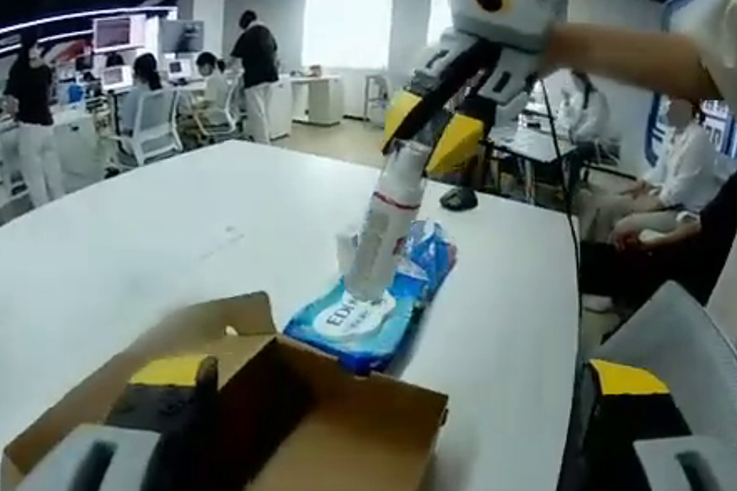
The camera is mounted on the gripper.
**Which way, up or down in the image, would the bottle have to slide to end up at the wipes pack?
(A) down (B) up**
A

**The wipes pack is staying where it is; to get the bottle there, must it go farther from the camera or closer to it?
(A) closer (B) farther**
B

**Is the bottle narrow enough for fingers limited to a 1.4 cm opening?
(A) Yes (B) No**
B

